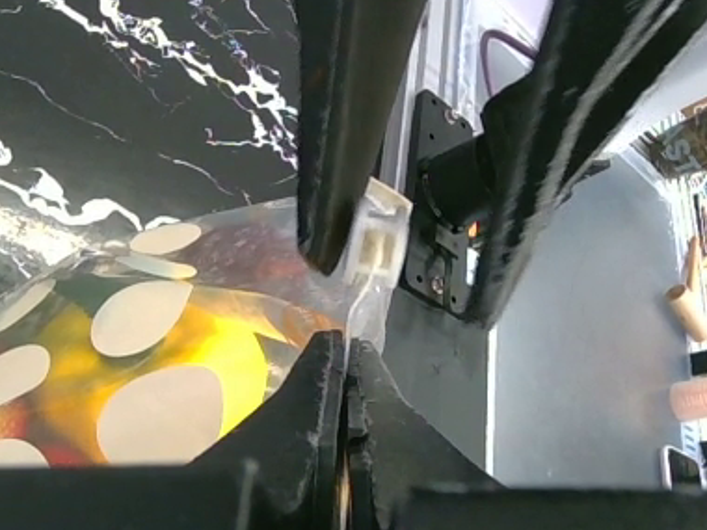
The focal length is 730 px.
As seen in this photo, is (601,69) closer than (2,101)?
Yes

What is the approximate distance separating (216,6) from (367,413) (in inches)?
18.39

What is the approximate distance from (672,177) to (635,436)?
1.430 ft

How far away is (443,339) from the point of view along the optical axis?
56.3cm

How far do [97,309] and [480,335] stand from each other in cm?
44.0

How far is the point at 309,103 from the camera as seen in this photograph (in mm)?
114

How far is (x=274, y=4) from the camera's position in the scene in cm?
55.0

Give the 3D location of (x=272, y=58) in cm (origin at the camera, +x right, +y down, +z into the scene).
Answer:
(-5.9, -15.2, 53.2)

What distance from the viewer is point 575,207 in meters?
0.789

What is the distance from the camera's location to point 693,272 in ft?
3.067

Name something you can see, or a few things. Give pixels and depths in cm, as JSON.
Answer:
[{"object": "bag", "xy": [112, 367], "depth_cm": 17.4}]

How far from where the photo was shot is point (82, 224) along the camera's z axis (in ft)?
1.274

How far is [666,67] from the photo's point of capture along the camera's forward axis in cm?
13.7

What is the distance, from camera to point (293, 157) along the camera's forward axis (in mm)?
515

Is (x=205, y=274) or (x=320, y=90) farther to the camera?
(x=205, y=274)

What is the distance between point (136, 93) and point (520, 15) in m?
0.535

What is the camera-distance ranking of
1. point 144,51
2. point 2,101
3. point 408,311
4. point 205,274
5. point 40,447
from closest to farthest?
point 40,447, point 205,274, point 2,101, point 144,51, point 408,311

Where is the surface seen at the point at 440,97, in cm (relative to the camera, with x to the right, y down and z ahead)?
(8.0, -15.5, 67.0)
